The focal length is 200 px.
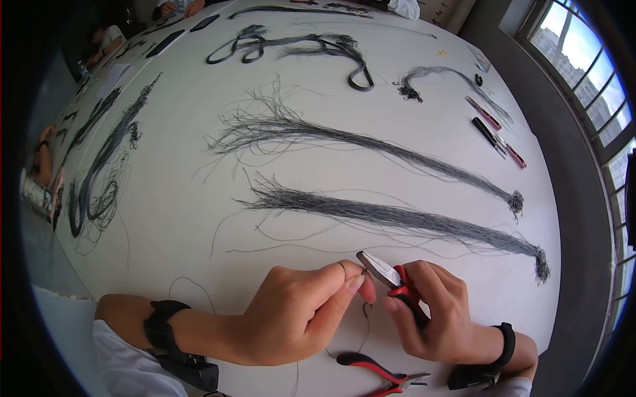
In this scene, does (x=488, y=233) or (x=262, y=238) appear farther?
(x=488, y=233)

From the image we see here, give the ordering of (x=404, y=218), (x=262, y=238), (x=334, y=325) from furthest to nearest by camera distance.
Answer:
(x=404, y=218) → (x=262, y=238) → (x=334, y=325)

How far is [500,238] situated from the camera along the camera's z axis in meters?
0.223

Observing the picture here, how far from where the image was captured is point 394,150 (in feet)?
0.801

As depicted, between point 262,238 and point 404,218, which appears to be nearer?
point 262,238

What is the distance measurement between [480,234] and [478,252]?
24mm

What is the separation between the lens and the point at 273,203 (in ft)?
0.672

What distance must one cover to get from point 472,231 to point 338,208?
7.18 inches

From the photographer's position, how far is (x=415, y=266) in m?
0.140

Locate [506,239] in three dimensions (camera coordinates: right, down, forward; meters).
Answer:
(0.271, 0.061, 0.223)

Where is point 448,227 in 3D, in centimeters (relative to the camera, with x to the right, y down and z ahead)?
(14.1, 3.2, 21.6)

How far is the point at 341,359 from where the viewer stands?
15.4cm

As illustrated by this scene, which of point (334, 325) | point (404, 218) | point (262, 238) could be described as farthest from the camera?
point (404, 218)

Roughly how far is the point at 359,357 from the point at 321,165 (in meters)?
0.212

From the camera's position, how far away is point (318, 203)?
207mm

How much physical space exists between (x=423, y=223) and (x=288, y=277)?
0.165m

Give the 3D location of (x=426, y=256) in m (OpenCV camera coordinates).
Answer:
(0.106, 0.062, 0.205)

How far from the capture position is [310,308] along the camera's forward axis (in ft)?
0.355

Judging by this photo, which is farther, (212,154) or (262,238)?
(212,154)

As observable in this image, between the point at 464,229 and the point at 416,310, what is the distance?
0.142 m

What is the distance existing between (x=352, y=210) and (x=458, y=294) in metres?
0.132

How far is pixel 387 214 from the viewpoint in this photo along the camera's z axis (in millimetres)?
214

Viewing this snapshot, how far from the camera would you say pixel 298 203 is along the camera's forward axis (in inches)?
8.05
